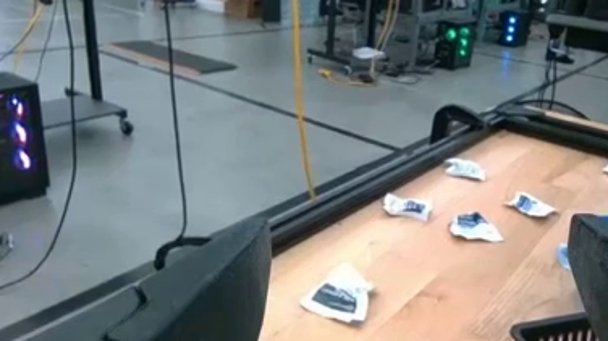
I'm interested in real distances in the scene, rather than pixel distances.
- Any idea how far the spot at (270, 131) is from the spot at (418, 41)?
- Approximately 167 cm.
- what is distance between the spot at (566, 193) and the spot at (133, 125)
- Approximately 247 cm.
- In this photo, does the spot at (418, 41) lie less than 590 cm from the point the shot was taken from?
- Yes.
- Which is closer to where the photo was taken from, the spot at (270, 131) or the spot at (80, 265)?
- The spot at (80, 265).
- How much is the distance from the spot at (63, 123) to the spot at (38, 233)?
- Approximately 72 cm.
- Compute the depth difference, the spot at (63, 123) minus the spot at (38, 233).
- Approximately 57 cm.
- Could you estimate how far the spot at (566, 193) is from the camera?
- Approximately 57 cm.
- If I'm looking through this camera, how far away is the spot at (133, 125)?
- Approximately 274 cm.
